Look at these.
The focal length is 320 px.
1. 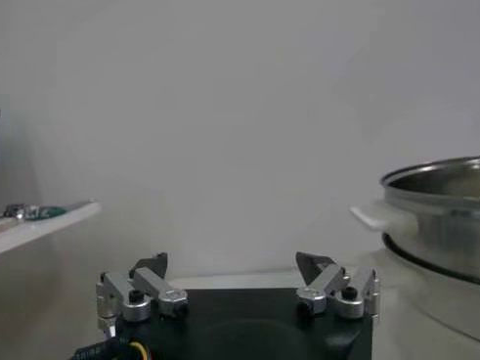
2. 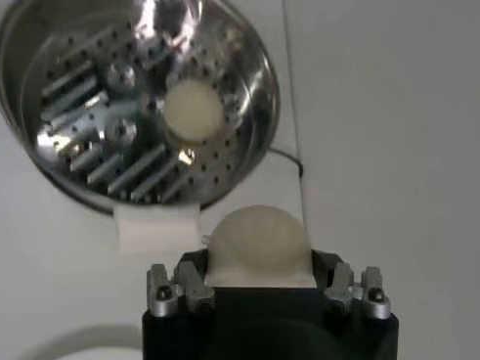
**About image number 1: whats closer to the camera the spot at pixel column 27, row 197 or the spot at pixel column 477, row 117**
The spot at pixel column 477, row 117

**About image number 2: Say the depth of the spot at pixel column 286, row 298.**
About 159 millimeters

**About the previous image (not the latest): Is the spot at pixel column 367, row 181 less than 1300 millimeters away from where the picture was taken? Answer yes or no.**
Yes

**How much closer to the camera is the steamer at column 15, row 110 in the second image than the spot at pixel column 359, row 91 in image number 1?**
323 millimeters

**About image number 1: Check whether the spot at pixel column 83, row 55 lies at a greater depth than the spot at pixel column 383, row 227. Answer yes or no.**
Yes

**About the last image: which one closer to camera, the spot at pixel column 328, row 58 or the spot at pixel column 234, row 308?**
The spot at pixel column 234, row 308

